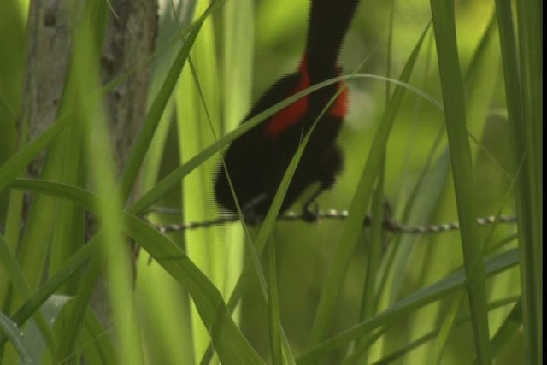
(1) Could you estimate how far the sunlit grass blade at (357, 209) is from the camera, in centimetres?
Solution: 95.8
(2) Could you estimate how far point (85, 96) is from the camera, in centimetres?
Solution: 87.4
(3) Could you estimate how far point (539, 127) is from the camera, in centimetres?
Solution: 84.2
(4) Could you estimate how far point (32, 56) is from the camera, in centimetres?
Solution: 116.9
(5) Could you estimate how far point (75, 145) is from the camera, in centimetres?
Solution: 96.3
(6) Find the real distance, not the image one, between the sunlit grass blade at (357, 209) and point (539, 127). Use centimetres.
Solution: 16.0
